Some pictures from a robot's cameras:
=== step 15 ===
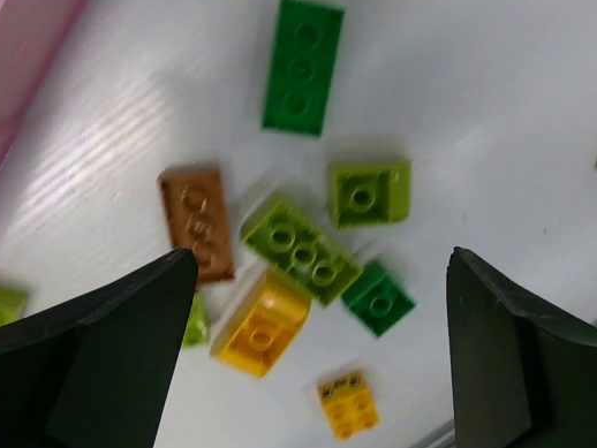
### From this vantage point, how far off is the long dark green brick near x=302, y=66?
Roughly 8.7 inches.

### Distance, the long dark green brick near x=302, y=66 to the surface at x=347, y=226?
Close to 3.3 inches.

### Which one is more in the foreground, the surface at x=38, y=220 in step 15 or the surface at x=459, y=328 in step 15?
The surface at x=459, y=328 in step 15 sits closer.

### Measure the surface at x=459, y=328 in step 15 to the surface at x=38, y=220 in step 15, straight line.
Roughly 8.4 inches.

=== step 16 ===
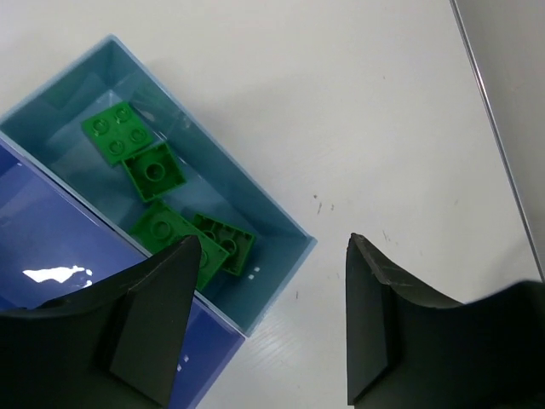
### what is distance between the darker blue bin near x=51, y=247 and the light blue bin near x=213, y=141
It comes to 5.0 inches.

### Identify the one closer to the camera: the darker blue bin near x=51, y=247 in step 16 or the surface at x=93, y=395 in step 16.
That's the surface at x=93, y=395 in step 16.

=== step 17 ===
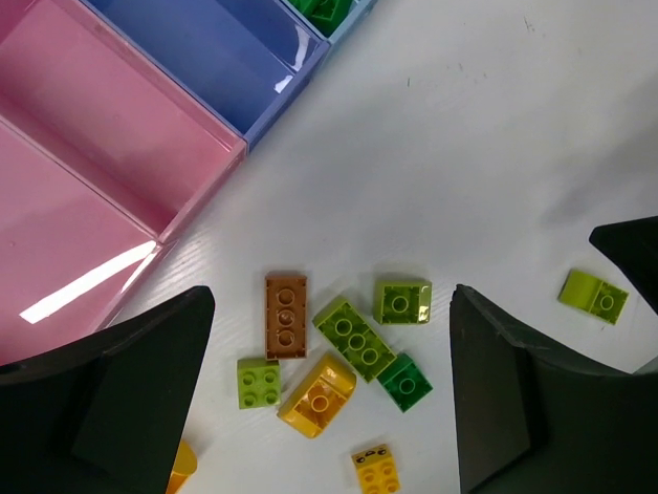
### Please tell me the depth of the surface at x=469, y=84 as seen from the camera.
About 13.2 inches from the camera.

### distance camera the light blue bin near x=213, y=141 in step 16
Roughly 7.6 inches from the viewpoint.

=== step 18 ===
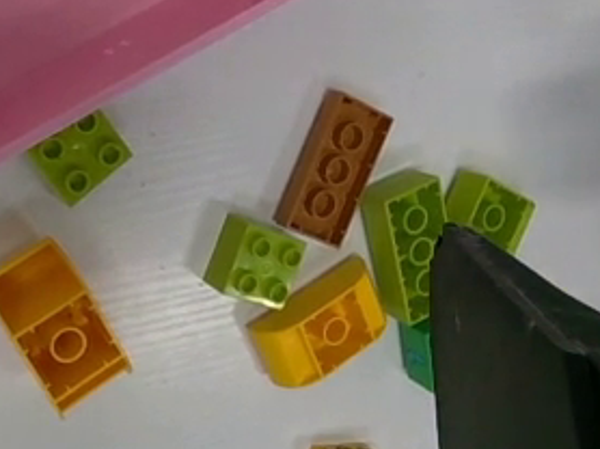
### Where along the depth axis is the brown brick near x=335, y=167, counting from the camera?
That's 15.1 inches.

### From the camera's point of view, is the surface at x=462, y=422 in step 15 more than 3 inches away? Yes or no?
Yes.

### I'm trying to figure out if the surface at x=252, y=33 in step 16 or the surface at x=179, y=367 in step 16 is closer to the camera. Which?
the surface at x=179, y=367 in step 16

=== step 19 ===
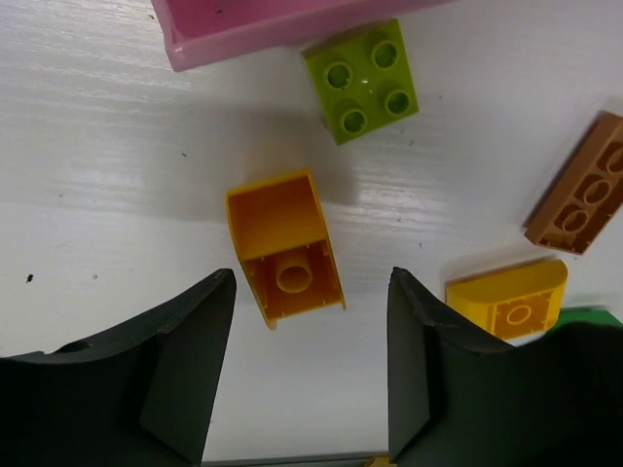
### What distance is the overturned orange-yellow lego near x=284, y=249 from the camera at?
5.1 inches or so.

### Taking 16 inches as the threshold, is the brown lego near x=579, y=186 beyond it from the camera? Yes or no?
No.

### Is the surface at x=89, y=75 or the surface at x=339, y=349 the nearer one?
The surface at x=89, y=75 is closer.

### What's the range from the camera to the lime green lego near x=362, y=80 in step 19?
I'd say 5.0 inches.

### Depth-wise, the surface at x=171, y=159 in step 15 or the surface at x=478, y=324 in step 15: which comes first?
The surface at x=478, y=324 in step 15 is closest.

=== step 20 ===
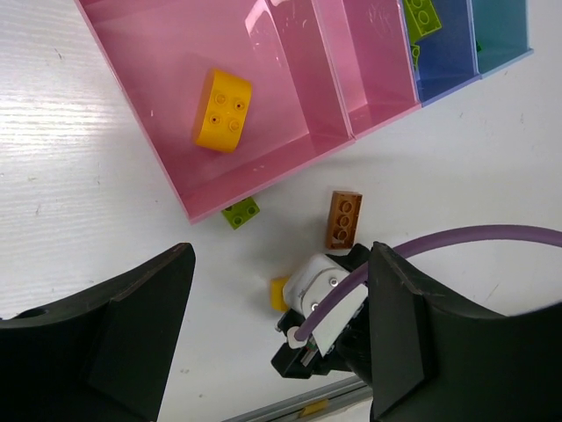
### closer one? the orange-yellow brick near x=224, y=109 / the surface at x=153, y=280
The surface at x=153, y=280 is the nearer one.

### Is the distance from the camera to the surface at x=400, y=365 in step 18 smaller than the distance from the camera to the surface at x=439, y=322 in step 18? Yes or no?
No.

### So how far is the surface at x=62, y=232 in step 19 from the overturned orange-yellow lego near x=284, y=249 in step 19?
Close to 3.9 inches.

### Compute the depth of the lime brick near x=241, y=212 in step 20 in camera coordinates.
Somewhere near 12.6 inches.

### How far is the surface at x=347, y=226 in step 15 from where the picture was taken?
Its depth is about 9.5 inches.

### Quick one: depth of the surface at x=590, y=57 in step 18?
It's 18.1 inches away.

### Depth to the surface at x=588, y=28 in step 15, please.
The surface at x=588, y=28 in step 15 sits about 9.6 inches away.

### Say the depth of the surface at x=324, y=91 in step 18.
Somewhere near 14.8 inches.

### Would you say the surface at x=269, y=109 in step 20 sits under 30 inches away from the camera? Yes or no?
Yes.

